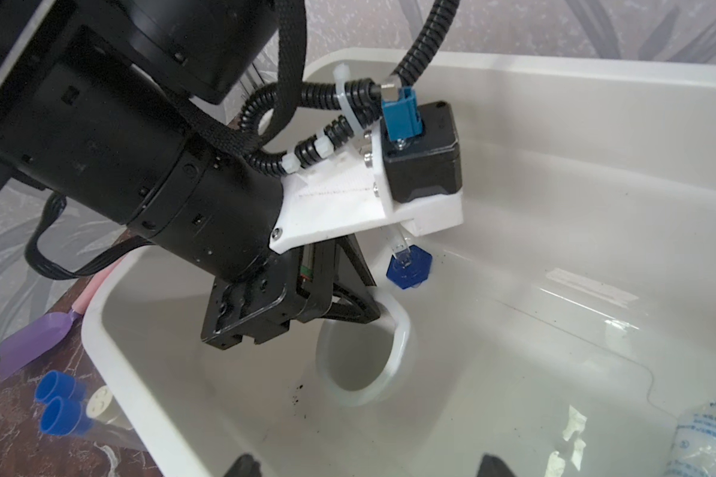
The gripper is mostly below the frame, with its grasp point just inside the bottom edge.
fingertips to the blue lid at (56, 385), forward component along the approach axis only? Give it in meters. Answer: 0.097 m.
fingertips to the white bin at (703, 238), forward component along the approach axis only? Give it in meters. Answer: 0.116 m.
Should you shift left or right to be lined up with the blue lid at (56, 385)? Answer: Left.
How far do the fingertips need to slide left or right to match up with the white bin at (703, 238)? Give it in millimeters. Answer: 171 mm right.
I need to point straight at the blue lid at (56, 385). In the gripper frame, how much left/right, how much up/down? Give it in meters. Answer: 0.158 m left, 0.070 m down.
